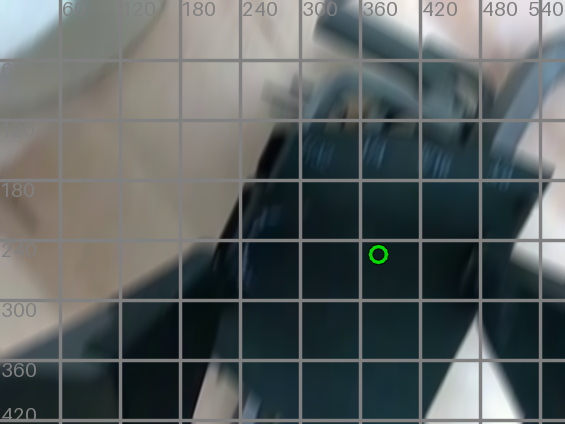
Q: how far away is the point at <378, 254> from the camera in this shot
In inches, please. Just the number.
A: 3.8
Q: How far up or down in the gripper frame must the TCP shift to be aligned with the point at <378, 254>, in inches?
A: up: 0.4
